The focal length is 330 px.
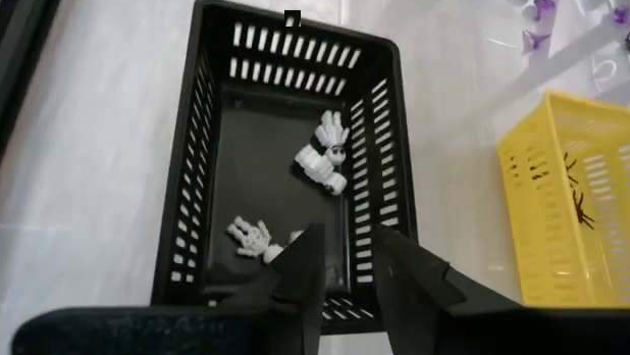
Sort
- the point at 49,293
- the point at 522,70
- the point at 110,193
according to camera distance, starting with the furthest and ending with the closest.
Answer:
the point at 522,70, the point at 110,193, the point at 49,293

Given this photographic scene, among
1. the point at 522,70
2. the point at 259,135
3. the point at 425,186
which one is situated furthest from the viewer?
the point at 522,70

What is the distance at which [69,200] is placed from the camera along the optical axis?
169 mm

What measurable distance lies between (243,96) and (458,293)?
7.10 inches

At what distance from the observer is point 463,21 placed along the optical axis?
0.991ft

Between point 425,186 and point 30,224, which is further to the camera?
point 425,186

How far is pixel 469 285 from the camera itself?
0.216 feet

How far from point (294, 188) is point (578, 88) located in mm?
315

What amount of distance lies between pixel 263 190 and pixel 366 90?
89 mm

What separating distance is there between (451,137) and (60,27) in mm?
268

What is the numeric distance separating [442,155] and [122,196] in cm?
21.2

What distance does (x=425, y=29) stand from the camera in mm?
284

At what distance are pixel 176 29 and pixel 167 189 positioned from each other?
136 mm

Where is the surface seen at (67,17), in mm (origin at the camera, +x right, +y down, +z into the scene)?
(-148, -95, 199)

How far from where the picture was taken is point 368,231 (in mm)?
186

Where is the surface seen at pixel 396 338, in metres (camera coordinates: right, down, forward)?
(0.019, 0.039, 0.078)

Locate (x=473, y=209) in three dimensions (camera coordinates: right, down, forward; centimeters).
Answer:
(11.6, 2.4, 23.9)

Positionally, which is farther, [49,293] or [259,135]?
[259,135]

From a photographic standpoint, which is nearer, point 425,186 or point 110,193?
point 110,193

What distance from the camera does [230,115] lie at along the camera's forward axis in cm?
20.3

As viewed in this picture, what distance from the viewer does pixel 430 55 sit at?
0.905 feet

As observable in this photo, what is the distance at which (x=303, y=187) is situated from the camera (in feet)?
0.66

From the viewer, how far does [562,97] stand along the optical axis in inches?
8.59
